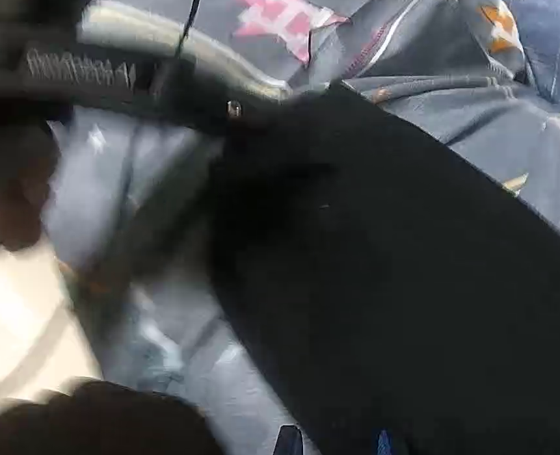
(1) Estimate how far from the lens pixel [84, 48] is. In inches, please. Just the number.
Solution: 3.7
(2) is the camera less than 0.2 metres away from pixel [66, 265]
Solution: no
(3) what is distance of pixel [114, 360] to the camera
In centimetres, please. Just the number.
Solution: 18.9
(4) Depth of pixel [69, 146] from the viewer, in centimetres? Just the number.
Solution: 29.2
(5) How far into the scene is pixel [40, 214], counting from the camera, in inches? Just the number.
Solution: 6.2
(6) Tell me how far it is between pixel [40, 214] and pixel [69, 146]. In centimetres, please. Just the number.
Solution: 16.2
